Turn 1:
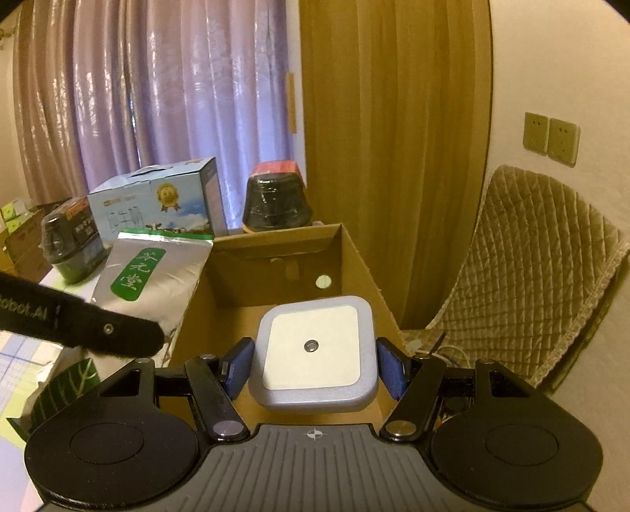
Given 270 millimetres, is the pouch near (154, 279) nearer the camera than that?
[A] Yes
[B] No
[A] Yes
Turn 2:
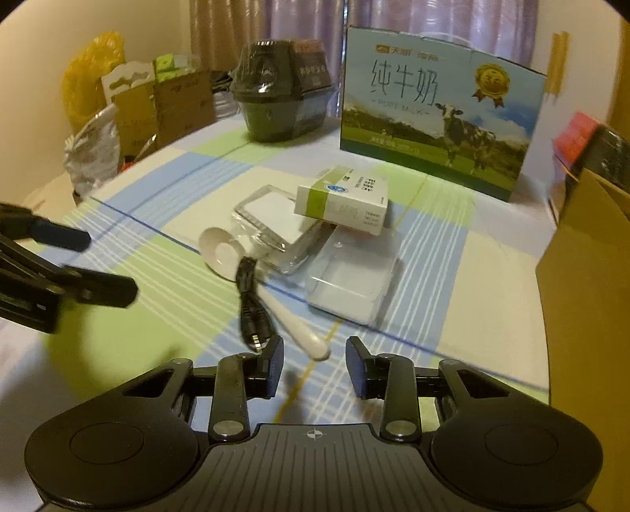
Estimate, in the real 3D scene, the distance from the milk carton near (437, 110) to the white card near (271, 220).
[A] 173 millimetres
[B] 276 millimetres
[B] 276 millimetres
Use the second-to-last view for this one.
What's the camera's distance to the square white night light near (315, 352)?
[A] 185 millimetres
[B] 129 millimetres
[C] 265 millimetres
[B] 129 millimetres
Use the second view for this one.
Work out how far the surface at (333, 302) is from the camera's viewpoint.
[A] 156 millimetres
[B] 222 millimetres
[B] 222 millimetres
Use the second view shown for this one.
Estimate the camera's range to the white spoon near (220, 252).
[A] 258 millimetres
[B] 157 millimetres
[A] 258 millimetres
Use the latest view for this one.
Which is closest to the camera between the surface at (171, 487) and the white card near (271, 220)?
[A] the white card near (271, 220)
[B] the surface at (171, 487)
[B] the surface at (171, 487)
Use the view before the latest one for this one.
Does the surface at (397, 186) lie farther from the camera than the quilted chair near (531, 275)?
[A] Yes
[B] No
[A] Yes
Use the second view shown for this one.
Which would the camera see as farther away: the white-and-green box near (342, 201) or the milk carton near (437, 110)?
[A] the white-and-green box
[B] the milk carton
[B] the milk carton
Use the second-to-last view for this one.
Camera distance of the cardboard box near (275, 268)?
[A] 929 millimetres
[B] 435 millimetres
[B] 435 millimetres
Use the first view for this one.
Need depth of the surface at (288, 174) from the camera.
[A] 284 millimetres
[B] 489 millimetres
[B] 489 millimetres
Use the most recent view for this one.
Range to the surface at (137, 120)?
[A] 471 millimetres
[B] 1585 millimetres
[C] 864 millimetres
[C] 864 millimetres
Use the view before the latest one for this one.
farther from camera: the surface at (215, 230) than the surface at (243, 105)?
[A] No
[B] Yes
[A] No
